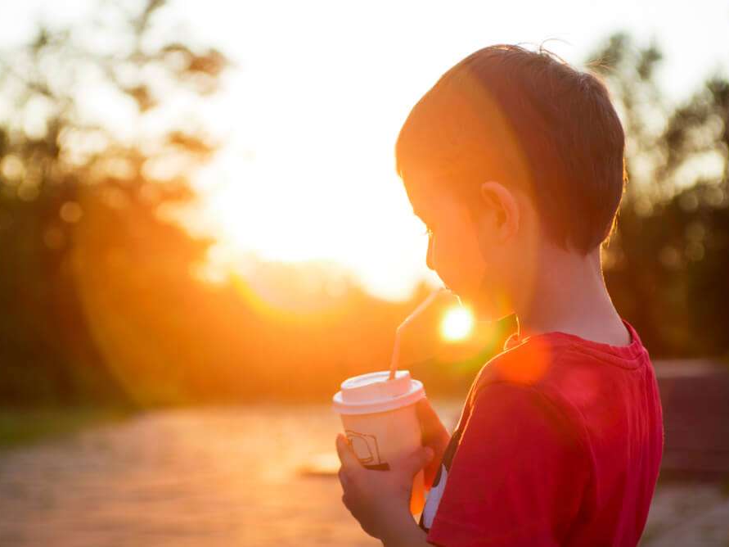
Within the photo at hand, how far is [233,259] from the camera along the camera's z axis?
20.9 m

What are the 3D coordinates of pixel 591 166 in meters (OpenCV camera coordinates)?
(0.30, -0.14, 1.11)

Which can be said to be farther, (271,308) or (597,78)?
(271,308)

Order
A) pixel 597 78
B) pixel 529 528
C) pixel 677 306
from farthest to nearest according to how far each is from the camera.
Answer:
pixel 677 306, pixel 597 78, pixel 529 528

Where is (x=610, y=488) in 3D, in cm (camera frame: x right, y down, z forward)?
(31, 27, 103)

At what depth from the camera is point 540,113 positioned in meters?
1.09

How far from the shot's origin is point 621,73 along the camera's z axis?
1199 inches

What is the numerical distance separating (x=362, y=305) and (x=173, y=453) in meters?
9.94

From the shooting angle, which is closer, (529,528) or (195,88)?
(529,528)

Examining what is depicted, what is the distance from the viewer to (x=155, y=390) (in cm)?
1961

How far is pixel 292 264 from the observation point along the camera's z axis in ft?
78.0

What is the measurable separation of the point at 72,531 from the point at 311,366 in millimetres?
14078

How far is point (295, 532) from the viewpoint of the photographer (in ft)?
17.3

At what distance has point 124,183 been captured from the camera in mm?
19431

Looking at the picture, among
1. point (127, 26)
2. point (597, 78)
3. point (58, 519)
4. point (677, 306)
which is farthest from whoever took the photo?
point (677, 306)

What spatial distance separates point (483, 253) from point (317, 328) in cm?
1837

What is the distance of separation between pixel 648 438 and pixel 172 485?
22.0 feet

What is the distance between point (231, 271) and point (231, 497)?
14.4 meters

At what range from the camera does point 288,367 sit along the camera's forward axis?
19592 millimetres

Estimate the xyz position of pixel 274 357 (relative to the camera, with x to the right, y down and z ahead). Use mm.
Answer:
(-2115, 1972, 19660)

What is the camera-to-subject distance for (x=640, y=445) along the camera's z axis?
1102mm

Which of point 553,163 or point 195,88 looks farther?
point 195,88

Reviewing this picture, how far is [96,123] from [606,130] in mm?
19302
